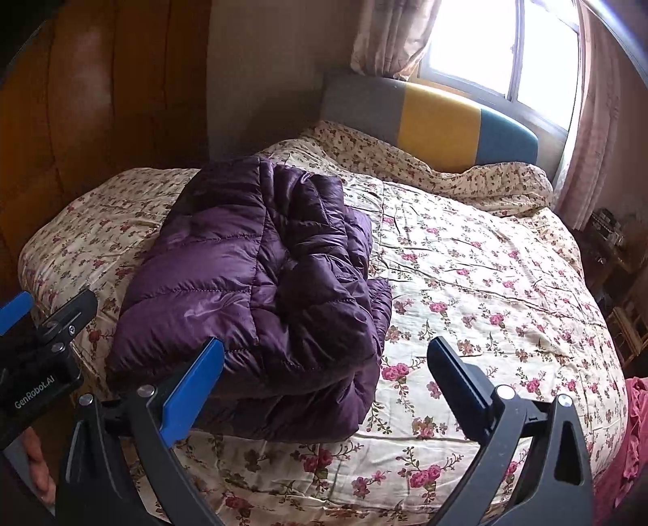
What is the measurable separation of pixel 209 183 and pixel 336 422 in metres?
0.287

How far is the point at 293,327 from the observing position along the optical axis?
5.92 inches

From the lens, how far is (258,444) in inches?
6.56

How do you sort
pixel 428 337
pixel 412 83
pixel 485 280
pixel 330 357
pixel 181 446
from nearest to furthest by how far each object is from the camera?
pixel 330 357 < pixel 181 446 < pixel 428 337 < pixel 485 280 < pixel 412 83

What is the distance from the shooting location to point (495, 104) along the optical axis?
0.923 meters

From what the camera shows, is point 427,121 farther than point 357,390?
Yes

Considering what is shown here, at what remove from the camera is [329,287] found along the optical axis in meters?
0.158

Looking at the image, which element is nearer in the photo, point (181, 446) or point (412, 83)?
point (181, 446)

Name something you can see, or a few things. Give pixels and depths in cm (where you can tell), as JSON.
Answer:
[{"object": "jacket", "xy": [259, 291], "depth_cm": 18.5}, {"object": "window", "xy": [506, 53]}]

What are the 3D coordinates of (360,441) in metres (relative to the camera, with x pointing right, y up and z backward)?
(0.033, -0.147, -0.176)

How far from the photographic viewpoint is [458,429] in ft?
0.593

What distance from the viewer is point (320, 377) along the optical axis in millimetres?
135

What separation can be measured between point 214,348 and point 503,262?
0.525m

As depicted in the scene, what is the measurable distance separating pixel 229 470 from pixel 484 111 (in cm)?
141.4

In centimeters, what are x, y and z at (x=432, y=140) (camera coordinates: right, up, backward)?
(49.1, 58.4, -92.2)

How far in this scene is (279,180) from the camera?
26.4 cm

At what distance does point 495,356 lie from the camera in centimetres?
25.0

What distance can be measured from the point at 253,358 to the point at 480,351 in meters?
0.274
